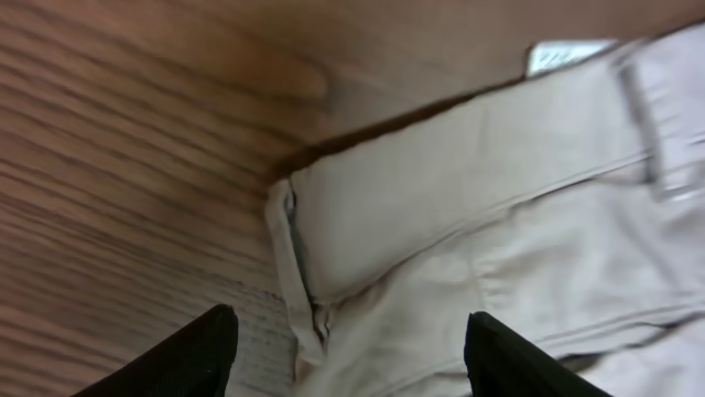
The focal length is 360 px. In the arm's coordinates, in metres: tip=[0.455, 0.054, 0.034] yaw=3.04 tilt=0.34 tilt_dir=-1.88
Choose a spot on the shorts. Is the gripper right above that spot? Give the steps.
Shorts: at (474, 254)
Where the gripper would land: (343, 277)
Offset right in the picture ≈ 0.048 m
Offset up in the picture ≈ 0.010 m
Picture right, in the arm's axes = (cos(yaw), sin(yaw)) = (cos(3.04), sin(3.04)) = (-0.995, 0.101)
Picture up, in the arm's axes = (-sin(yaw), cos(yaw)) = (-0.101, -0.995)
Move = offset right * picture right + offset up * picture up = 0.048 * (-0.995, 0.101) + 0.010 * (-0.101, -0.995) = (-0.049, -0.005) m
New position = tip + move = (0.455, 0.054) + (-0.049, -0.005) = (0.406, 0.049) m
Length of the move = sqrt((-0.049)^2 + (-0.005)^2) = 0.049 m
Lined up (within 0.02 m)? 0.049 >= 0.02, so no
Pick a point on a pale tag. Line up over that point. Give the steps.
Pale tag: at (564, 55)
Where the gripper would land: (343, 277)
Offset right in the picture ≈ 0.080 m
Offset up in the picture ≈ 0.083 m
Picture right, in the arm's axes = (cos(yaw), sin(yaw)) = (cos(3.04), sin(3.04)) = (-0.995, 0.101)
Picture up, in the arm's axes = (-sin(yaw), cos(yaw)) = (-0.101, -0.995)
Move = offset right * picture right + offset up * picture up = 0.080 * (-0.995, 0.101) + 0.083 * (-0.101, -0.995) = (-0.088, -0.075) m
New position = tip + move = (0.455, 0.054) + (-0.088, -0.075) = (0.367, -0.021) m
Length of the move = sqrt((-0.088)^2 + (-0.075)^2) = 0.116 m
Lined up already (within 0.02 m)? 0.116 >= 0.02, so no
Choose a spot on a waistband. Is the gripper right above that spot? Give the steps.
Waistband: at (442, 175)
Where the gripper would land: (343, 277)
Offset right in the picture ≈ 0.033 m
Offset up in the picture ≈ 0.039 m
Picture right, in the arm's axes = (cos(yaw), sin(yaw)) = (cos(3.04), sin(3.04)) = (-0.995, 0.101)
Picture up, in the arm's axes = (-sin(yaw), cos(yaw)) = (-0.101, -0.995)
Move = offset right * picture right + offset up * picture up = 0.033 * (-0.995, 0.101) + 0.039 * (-0.101, -0.995) = (-0.037, -0.035) m
New position = tip + move = (0.455, 0.054) + (-0.037, -0.035) = (0.418, 0.019) m
Length of the move = sqrt((-0.037)^2 + (-0.035)^2) = 0.051 m
Lined up (within 0.02 m)? 0.051 >= 0.02, so no
